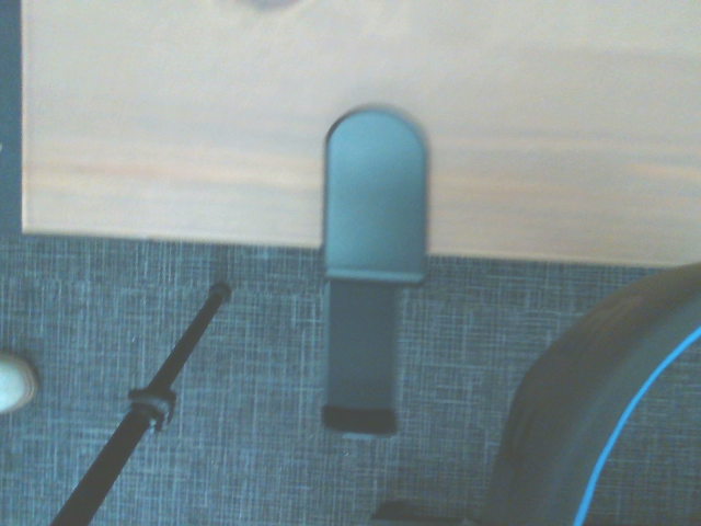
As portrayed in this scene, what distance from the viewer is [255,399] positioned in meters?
1.031

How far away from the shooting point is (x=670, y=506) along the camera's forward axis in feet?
3.458

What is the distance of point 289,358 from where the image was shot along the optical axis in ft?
3.366

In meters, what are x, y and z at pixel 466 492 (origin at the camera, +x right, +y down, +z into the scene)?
(0.178, 0.369, 1.047)

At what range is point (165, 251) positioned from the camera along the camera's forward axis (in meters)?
1.015

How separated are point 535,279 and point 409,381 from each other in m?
0.250

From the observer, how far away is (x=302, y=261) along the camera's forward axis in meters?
1.017

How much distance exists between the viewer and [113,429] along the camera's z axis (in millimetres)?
1033

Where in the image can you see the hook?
(371, 208)

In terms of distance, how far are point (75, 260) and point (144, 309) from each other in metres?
0.127

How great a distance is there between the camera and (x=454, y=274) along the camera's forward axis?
1022 mm

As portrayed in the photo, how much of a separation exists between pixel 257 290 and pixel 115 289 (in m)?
0.216

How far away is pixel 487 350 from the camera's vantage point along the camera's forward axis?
3.385ft

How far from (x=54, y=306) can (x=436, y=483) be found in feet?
2.132

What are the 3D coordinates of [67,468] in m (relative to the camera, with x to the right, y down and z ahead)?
(-0.441, 0.328, 1.040)
